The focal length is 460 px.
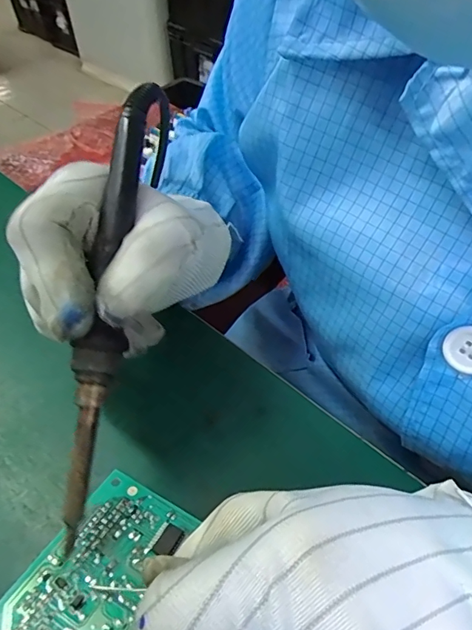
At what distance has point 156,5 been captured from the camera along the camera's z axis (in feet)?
6.987

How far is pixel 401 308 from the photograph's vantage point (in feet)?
0.651

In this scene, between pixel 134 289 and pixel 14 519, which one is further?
pixel 14 519

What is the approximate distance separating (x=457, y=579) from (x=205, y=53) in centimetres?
209.1

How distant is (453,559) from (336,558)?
3.5 cm

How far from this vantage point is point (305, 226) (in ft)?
0.729

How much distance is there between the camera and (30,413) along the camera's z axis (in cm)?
25.1

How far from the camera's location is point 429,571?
122mm

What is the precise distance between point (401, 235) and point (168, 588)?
0.531 ft

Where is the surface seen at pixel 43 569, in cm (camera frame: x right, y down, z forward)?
(-7.3, 9.7, 17.5)

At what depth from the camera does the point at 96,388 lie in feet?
0.582

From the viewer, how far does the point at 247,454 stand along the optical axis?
0.237m

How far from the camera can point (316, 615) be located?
4.30 inches

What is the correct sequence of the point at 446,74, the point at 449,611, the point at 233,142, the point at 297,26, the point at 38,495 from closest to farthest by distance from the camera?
1. the point at 449,611
2. the point at 446,74
3. the point at 297,26
4. the point at 38,495
5. the point at 233,142

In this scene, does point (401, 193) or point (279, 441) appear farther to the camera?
point (279, 441)

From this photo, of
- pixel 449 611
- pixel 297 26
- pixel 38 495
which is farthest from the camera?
pixel 38 495

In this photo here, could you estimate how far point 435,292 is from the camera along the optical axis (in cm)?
19.2

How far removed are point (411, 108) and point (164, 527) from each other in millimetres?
195

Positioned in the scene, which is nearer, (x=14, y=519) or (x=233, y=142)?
(x=14, y=519)

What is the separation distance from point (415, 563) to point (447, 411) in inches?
3.46

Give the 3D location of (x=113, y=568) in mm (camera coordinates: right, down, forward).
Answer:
(-47, 98, 177)

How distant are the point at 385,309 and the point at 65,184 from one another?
14.7 centimetres

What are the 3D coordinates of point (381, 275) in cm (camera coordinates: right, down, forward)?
(6.4, -1.7, 20.2)
